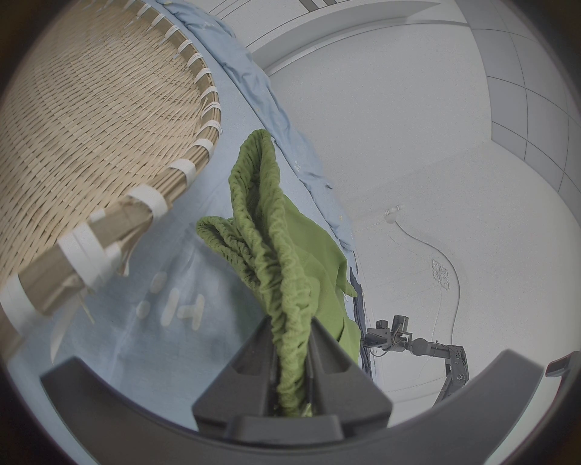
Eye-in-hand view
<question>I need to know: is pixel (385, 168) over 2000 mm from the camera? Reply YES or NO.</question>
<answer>NO.</answer>
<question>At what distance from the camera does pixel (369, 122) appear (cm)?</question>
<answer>Around 120.1 cm.</answer>
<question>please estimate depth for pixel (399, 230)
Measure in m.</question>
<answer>Around 1.115 m.</answer>
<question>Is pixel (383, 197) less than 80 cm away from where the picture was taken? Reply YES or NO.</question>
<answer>NO.</answer>
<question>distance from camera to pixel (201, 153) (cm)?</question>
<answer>Around 6.8 cm.</answer>
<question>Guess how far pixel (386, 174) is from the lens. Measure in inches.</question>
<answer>Around 60.8 in.</answer>
